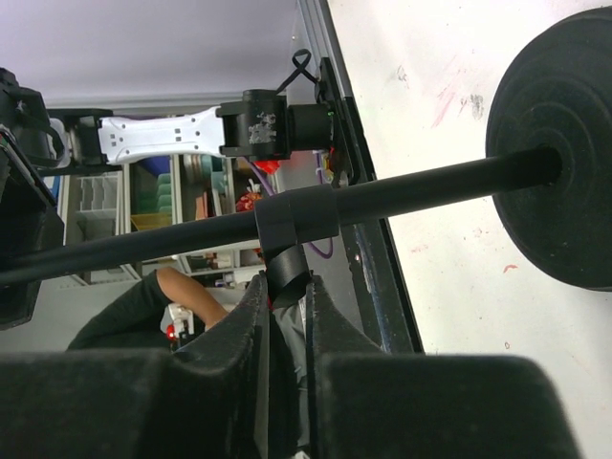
[INFO] depth at point x=259, y=330: 91 millimeters
[INFO] spatial distance point x=119, y=226 to point x=259, y=330: 2298 millimeters
[INFO] closer to camera (point x=69, y=328 vs point x=335, y=98): point x=335, y=98
[INFO] point x=119, y=226 camera range: 2126 millimeters
[INFO] point x=406, y=370-to-point x=300, y=200 depth gap: 111 millimeters
[INFO] estimated depth of point x=355, y=97: 452 millimeters
